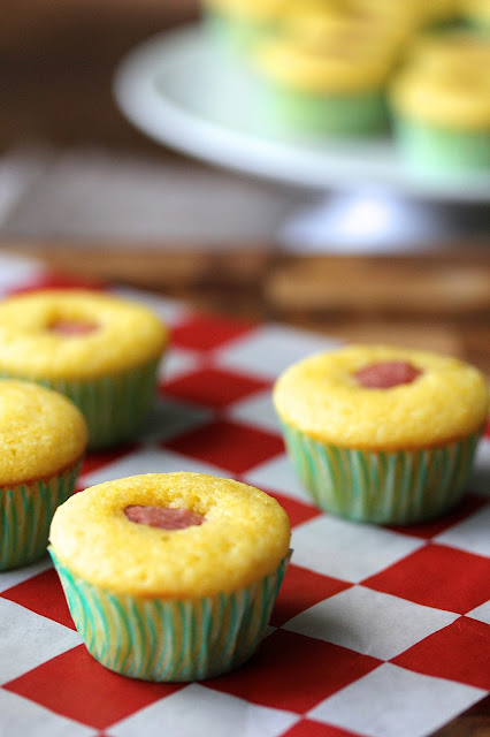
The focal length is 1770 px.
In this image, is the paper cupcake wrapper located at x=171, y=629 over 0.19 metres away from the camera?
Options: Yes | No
Yes
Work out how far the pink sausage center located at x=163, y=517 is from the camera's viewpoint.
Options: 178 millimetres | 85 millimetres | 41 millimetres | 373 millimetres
373 millimetres
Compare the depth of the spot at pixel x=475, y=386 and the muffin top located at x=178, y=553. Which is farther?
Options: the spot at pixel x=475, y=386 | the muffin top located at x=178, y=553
the spot at pixel x=475, y=386
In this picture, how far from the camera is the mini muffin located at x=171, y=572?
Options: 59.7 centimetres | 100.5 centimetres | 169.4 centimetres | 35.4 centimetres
35.4 centimetres
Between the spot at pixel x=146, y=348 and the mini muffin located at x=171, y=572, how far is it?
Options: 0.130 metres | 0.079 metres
0.130 metres
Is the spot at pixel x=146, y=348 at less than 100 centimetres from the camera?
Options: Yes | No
Yes
